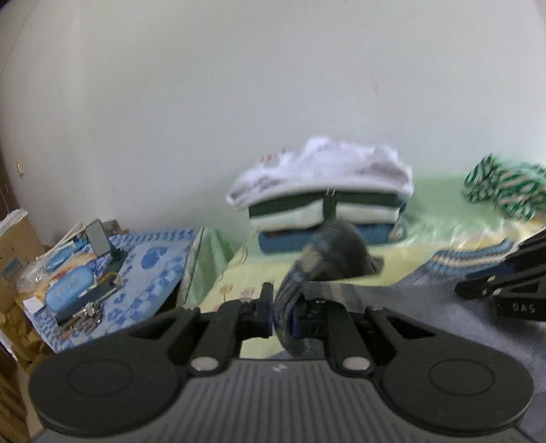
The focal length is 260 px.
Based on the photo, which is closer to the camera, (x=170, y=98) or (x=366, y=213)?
(x=366, y=213)

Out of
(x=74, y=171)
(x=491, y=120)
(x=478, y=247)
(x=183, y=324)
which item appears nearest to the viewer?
(x=183, y=324)

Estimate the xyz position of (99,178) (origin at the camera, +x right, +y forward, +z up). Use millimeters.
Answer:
(-614, 755, 155)

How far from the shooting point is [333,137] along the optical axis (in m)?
0.513

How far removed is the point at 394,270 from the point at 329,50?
42.8 cm

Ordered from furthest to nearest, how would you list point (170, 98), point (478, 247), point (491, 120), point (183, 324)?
point (170, 98), point (491, 120), point (478, 247), point (183, 324)

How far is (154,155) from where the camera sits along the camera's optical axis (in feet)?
2.146

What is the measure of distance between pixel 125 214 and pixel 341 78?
0.784m

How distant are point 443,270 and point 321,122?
0.381 m

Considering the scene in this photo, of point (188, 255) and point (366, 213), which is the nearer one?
point (366, 213)

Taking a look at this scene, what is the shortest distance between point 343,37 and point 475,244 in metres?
0.444

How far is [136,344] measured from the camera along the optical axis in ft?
0.205

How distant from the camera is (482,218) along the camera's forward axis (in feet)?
1.081

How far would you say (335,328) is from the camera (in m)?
0.075

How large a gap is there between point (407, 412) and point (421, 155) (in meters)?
0.557

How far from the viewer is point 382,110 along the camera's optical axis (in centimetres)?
45.8

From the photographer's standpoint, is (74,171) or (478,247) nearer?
(478,247)

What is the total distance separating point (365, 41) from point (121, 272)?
0.722 meters

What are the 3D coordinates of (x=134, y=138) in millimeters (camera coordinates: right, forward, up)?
(-405, 647, 242)

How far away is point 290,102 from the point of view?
19.76 inches

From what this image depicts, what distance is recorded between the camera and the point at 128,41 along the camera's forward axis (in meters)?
0.499

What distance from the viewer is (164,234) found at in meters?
0.655

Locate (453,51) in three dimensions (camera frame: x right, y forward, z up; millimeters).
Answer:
(363, 342, 353)
